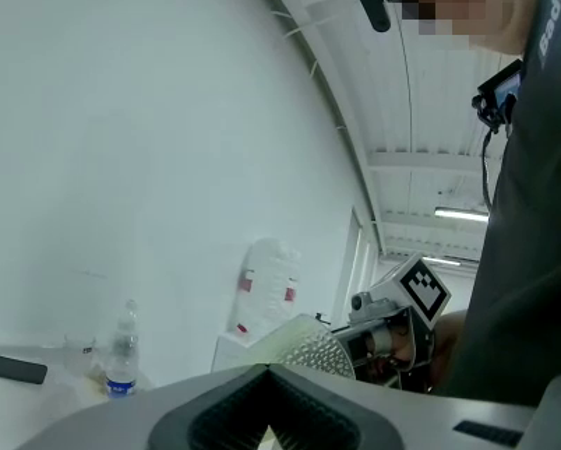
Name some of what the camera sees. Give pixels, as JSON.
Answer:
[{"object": "strainer", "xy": [309, 352]}]

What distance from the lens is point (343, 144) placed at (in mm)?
2373

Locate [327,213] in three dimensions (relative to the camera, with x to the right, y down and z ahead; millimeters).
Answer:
(424, -113, 1919)

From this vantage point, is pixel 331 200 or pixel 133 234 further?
pixel 331 200

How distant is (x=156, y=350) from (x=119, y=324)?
0.40 metres

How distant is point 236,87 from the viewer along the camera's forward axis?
909mm

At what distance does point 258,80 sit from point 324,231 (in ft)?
4.20

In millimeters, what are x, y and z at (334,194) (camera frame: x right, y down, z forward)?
(527, -302, 2079)

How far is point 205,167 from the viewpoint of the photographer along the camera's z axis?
78.3 cm

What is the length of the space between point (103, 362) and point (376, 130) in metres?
2.89

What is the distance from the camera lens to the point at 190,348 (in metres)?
0.70

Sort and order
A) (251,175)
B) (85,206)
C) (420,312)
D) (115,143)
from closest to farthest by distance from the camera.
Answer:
(420,312) → (85,206) → (115,143) → (251,175)

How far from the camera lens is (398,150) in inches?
97.40

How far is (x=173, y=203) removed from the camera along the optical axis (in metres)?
0.67

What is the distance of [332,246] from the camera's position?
210.9 centimetres

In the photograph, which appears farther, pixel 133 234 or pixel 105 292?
pixel 133 234

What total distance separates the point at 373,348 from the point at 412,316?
0.05 meters

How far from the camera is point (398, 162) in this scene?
2482 millimetres
